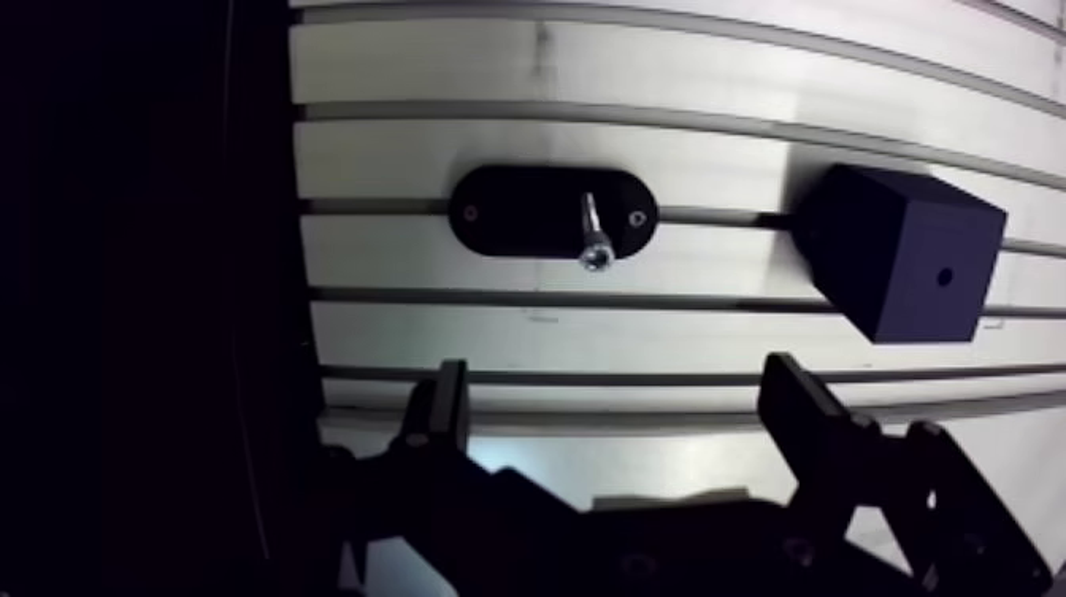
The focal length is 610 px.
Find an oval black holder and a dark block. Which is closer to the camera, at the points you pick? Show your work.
Oval black holder: pixel (516, 216), depth ≈ 29.1 cm
Dark block: pixel (897, 237), depth ≈ 24.0 cm
Depths: 24.0 < 29.1
Closer: dark block
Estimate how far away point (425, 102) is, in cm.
28.9
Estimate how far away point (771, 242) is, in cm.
31.4
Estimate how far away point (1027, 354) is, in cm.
34.7
